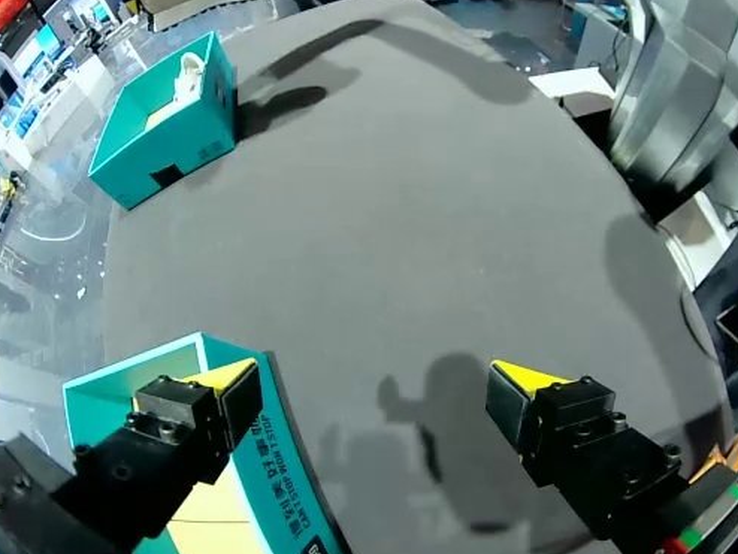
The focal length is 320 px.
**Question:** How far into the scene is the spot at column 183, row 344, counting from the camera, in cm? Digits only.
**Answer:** 26.1

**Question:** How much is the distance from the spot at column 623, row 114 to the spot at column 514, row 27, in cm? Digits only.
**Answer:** 214.7

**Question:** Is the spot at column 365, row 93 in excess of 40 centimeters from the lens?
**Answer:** Yes

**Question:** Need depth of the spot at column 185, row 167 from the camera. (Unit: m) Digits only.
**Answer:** 0.522

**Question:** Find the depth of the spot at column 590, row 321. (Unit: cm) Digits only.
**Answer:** 33.3

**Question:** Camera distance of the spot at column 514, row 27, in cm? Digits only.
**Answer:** 182.0

